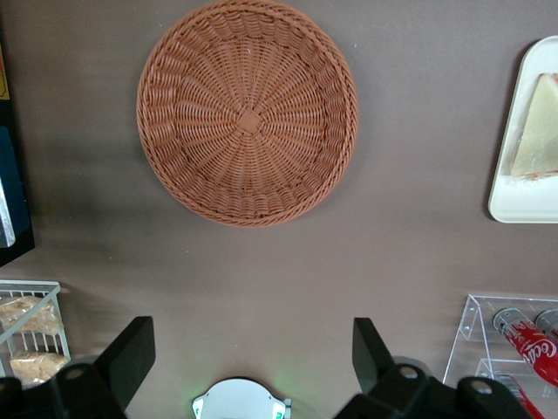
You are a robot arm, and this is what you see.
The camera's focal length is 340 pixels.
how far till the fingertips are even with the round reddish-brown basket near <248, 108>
0.347 meters
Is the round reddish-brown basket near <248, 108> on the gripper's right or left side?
left
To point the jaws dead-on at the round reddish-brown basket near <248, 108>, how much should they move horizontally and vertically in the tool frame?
left: 0.032 meters, up: 0.147 meters
